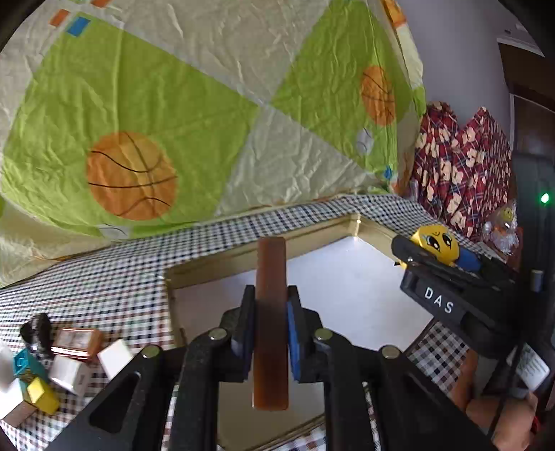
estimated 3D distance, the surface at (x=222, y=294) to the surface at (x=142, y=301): 11 cm.
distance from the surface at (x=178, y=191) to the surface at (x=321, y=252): 25 cm.
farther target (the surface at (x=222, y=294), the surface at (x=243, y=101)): The surface at (x=243, y=101).
